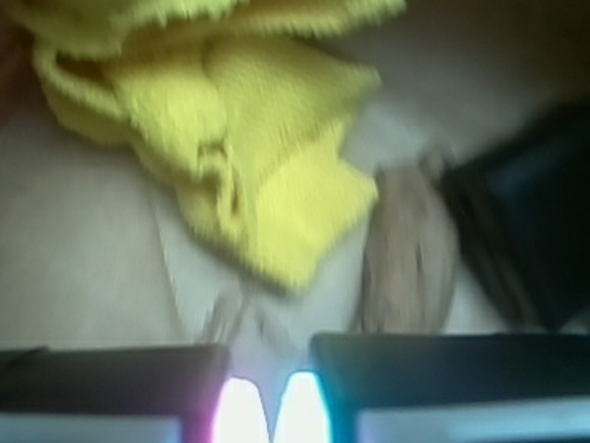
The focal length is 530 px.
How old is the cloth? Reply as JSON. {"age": null, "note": "can't tell from the photo"}
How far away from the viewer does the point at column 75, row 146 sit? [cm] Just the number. 13.6
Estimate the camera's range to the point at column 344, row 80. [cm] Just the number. 13.5
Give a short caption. Crumpled yellow cloth beyond a gripper
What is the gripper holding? Nothing that can be seen
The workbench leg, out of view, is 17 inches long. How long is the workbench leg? The workbench leg is 17 inches long.
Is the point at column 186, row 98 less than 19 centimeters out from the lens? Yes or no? yes
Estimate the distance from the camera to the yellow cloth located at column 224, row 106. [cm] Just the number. 12.4
